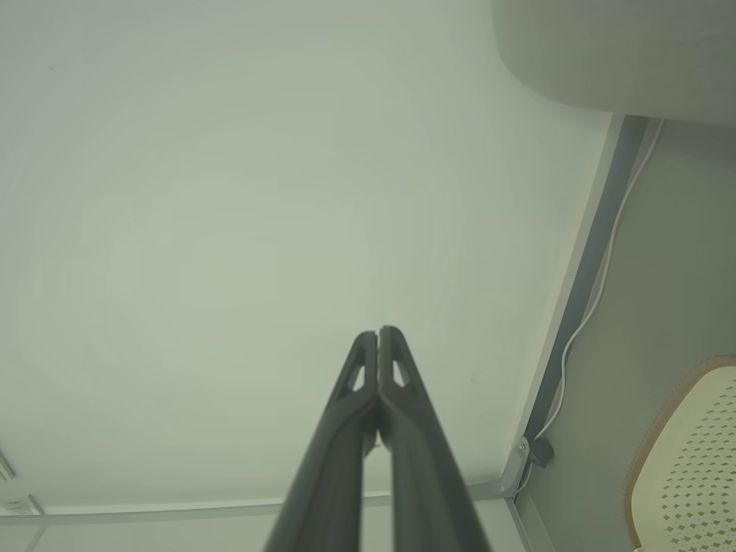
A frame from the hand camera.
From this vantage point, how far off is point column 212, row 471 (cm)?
88.7 centimetres
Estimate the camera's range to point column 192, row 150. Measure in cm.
58.6 centimetres
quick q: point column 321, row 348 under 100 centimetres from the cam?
Yes
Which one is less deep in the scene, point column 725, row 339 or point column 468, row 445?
Point column 725, row 339
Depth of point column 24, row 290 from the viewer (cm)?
65.1 centimetres
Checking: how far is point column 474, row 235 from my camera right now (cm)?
69.0 centimetres
